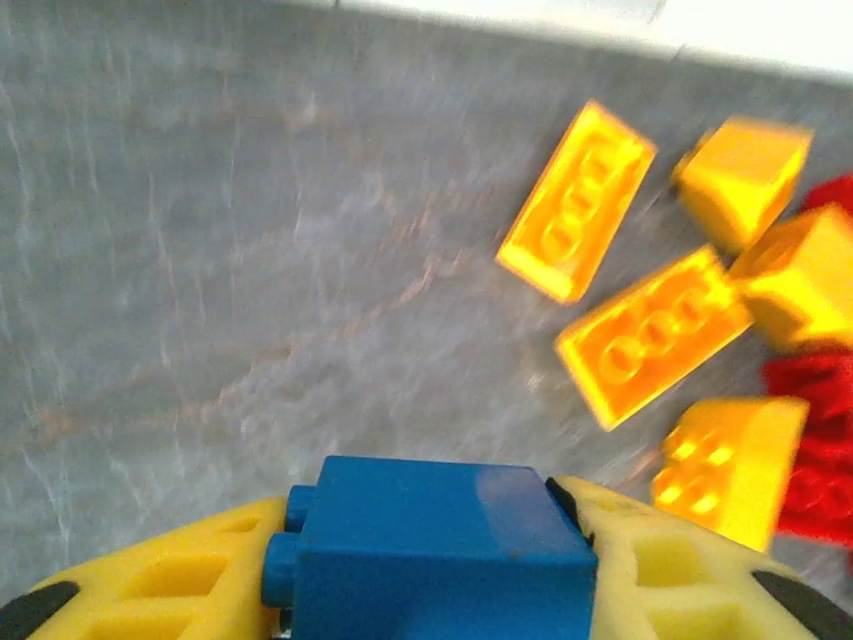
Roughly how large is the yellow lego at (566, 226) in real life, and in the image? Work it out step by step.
Actual size ~ 6.8 cm
Edges: (534, 284), (624, 125)
Size in the image = sqrt((624 - 534)**2 + (284 - 125)**2) = 183 px
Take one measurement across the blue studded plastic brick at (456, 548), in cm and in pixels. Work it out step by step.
Actual size ~ 4.2 cm
Edges: (268, 548), (588, 548)
Size in the image = 588 - 268 = 320 px
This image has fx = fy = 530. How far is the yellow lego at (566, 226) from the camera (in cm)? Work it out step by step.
Depth = focal length * actual size / size in the image = 530 * 6.8 / 183 = 19.7 cm
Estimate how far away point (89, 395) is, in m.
0.15
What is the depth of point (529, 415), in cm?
18.2
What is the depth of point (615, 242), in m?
0.20
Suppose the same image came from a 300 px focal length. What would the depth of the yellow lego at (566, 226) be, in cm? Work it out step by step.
Depth = focal length * actual size / size in the image = 300 * 6.8 / 183 = 11.1 cm
